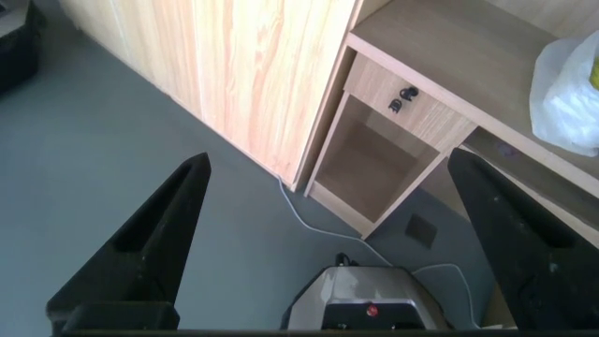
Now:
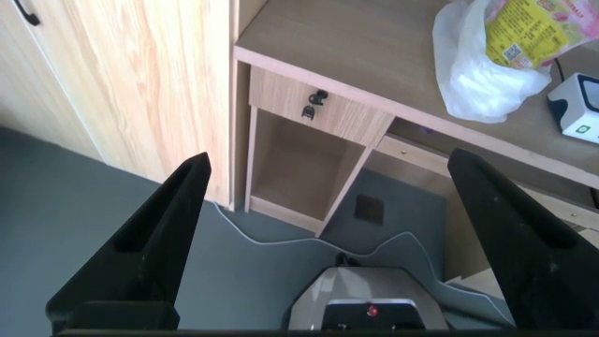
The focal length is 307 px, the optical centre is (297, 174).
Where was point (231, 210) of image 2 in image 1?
[292, 190]
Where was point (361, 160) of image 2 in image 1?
[431, 166]
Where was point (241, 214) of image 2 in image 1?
[299, 197]
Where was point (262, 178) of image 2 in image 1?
[330, 166]
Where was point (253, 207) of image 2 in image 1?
[312, 193]
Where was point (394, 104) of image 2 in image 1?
[480, 112]
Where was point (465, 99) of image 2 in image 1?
[554, 121]
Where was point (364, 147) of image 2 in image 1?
[438, 153]
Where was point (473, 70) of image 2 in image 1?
[570, 93]
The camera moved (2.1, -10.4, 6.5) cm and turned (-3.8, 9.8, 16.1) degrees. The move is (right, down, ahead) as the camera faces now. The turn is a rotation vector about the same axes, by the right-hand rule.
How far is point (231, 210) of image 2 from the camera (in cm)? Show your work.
Same point in image 1: (292, 190)
Lens distortion: small
With the camera's turn undone = (292, 190) rotated by (3.8, -9.8, -16.1) degrees = (241, 178)
Parallax in y = 178 - 210 = -32 px
Pixels from centre = 178 - 174 = 4 px
Depth = (focal length · move down - pixels from centre · move ahead) / parallax = (307 · (-10.4) - 4 · 6.5) / (-32) = (-3192.8 - 26) / (-32) = -3218.8 / (-32) = 100.6 cm
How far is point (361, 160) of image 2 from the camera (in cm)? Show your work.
Same point in image 1: (431, 166)
Lens distortion: small
With the camera's turn undone = (431, 166) rotated by (3.8, -9.8, -16.1) degrees = (364, 119)
Parallax in y = 119 - 160 = -41 px
Pixels from centre = 119 - 174 = -55 px
Depth = (focal length · move down - pixels from centre · move ahead) / parallax = (307 · (-10.4) - (-55) · 6.5) / (-41) = (-3192.8 - (-357.5)) / (-41) = -2835.3 / (-41) = 69.2 cm
